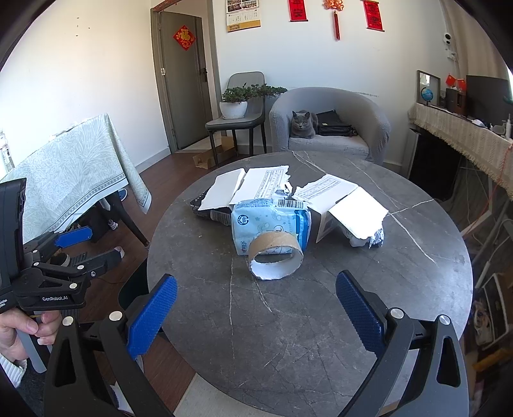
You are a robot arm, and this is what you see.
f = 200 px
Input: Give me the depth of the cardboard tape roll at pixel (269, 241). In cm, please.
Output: Roughly 15.9cm from the viewpoint.
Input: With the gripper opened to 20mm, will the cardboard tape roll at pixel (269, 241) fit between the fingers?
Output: No.
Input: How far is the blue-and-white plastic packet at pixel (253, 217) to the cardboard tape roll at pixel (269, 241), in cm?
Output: About 3.4cm, straight-line.
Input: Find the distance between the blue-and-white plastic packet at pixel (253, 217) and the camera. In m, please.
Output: Maybe 0.184m.
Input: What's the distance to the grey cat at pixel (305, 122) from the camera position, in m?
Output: About 0.972m.
